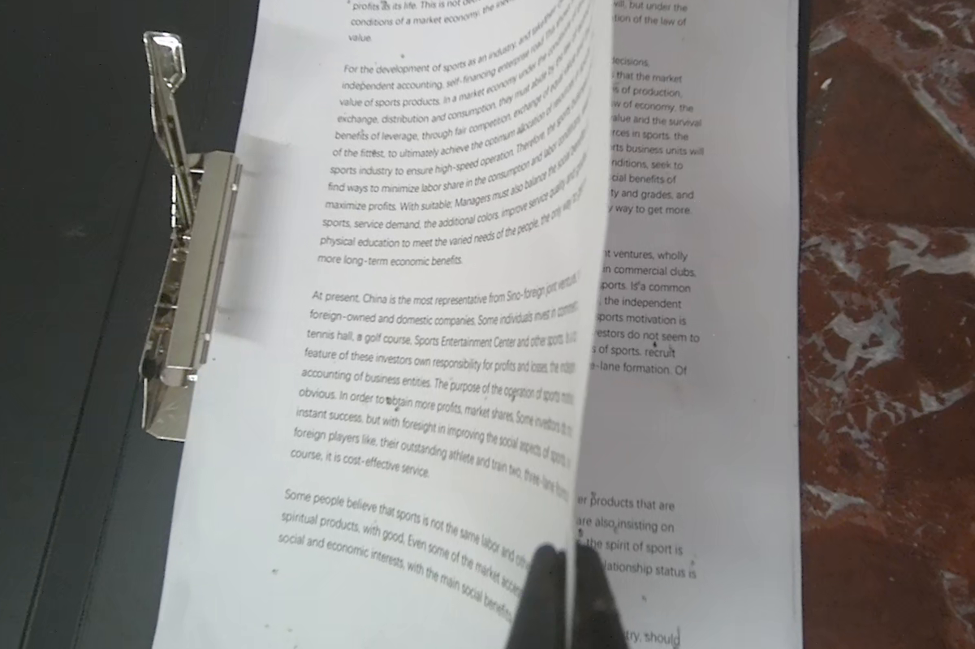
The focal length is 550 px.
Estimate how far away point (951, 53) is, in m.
0.22
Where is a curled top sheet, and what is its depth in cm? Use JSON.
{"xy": [442, 238], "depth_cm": 20.4}
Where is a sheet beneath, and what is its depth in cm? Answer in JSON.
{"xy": [711, 170], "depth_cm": 20.9}
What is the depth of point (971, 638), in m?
0.18
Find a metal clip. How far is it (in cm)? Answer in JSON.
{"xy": [191, 255], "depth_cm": 18.4}
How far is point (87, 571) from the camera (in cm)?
18.8
